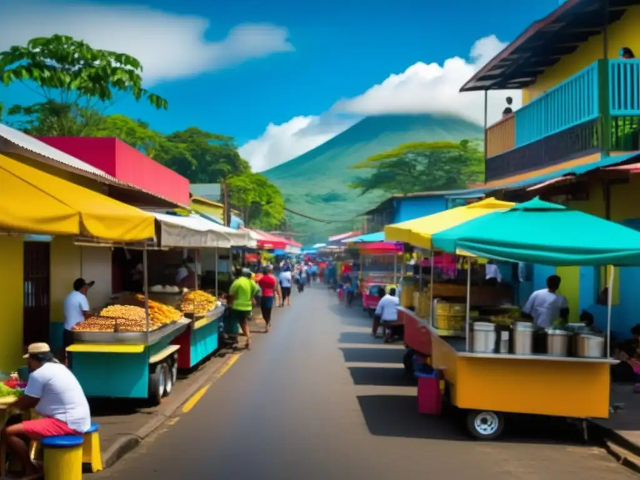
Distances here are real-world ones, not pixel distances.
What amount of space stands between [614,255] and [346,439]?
147 inches

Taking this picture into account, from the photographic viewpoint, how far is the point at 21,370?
9.90 meters

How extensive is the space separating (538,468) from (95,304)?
948cm

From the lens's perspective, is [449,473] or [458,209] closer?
[449,473]

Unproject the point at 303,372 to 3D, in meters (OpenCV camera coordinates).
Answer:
(-0.31, 2.51, 13.86)

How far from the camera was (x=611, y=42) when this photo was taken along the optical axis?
16172 mm

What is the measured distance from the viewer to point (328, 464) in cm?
759

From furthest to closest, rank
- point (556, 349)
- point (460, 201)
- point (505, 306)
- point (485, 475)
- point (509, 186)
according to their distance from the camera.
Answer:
point (460, 201), point (509, 186), point (505, 306), point (556, 349), point (485, 475)

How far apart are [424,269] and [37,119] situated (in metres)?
23.9

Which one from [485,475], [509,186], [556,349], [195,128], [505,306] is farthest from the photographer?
[195,128]

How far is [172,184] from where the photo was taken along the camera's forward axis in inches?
1065

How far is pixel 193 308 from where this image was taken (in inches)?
550

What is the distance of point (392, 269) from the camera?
102ft

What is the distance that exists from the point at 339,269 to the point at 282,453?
124 feet

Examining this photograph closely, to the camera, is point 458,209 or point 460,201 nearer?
point 458,209

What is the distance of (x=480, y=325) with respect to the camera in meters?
8.74

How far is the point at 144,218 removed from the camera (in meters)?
8.45

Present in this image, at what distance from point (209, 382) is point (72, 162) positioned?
15.5ft

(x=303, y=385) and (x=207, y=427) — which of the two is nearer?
(x=207, y=427)

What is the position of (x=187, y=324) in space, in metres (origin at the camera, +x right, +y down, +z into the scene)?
(-2.31, 1.48, 12.80)

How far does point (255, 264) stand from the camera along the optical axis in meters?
42.1

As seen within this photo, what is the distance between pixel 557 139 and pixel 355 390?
815 centimetres

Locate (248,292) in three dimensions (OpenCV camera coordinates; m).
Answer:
(-1.68, 1.24, 17.23)
